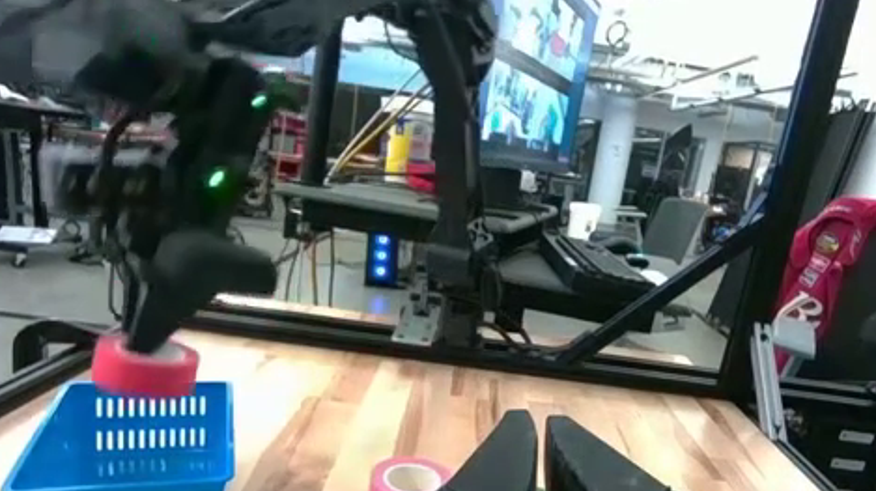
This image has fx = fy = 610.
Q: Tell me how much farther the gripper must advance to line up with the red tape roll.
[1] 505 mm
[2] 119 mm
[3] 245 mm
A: 3
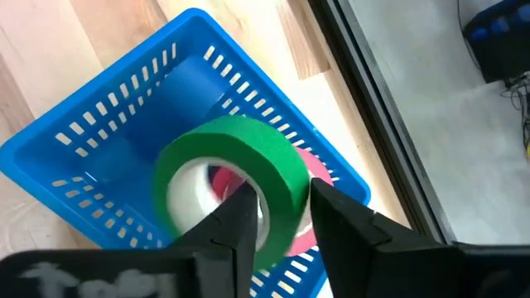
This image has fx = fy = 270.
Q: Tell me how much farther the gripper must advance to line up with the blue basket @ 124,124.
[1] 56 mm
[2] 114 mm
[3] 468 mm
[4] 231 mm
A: 1
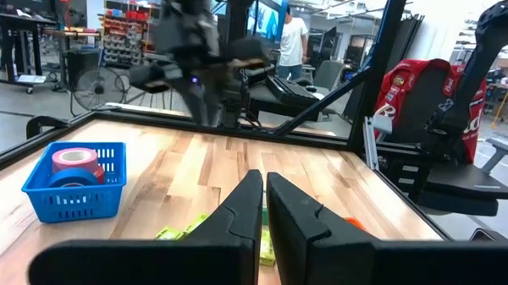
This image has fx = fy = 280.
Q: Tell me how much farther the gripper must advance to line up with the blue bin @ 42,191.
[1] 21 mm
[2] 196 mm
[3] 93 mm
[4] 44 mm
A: 2
